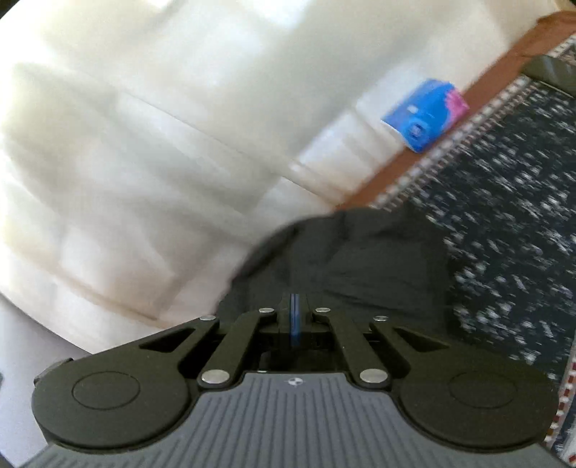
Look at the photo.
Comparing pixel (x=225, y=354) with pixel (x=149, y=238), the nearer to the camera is pixel (x=225, y=354).
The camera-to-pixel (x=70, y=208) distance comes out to 45.2 centimetres.
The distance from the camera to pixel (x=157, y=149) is 40.6 centimetres.
